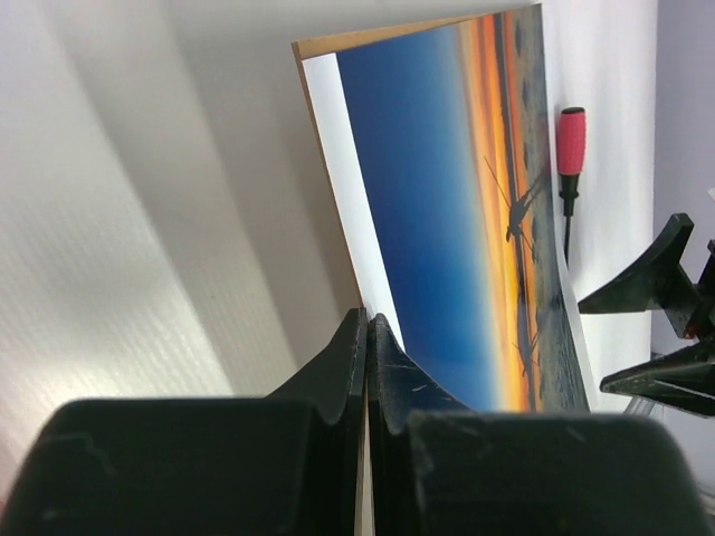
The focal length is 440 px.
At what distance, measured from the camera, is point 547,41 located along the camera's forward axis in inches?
13.50

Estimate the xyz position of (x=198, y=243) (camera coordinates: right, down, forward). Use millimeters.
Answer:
(-69, -10, 182)

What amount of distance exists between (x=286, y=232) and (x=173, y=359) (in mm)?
75

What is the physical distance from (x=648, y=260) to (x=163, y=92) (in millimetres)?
405

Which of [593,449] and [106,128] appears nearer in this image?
[593,449]

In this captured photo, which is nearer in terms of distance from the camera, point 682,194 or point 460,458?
point 460,458

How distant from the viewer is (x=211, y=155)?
180 millimetres

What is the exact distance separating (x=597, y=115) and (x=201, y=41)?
0.395 meters

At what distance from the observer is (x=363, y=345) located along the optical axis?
4.42 inches

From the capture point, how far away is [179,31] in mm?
165

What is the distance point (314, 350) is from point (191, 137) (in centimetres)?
11.9

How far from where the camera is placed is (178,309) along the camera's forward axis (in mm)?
180

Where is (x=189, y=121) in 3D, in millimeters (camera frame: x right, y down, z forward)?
(-69, -59, 172)

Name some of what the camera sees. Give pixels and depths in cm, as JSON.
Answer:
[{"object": "red-handled screwdriver", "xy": [571, 139], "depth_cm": 37.5}]

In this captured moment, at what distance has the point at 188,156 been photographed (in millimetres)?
174

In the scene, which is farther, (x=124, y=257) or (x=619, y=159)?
(x=619, y=159)

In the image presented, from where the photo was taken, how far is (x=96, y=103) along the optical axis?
0.494ft

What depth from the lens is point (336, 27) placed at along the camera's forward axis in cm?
21.1
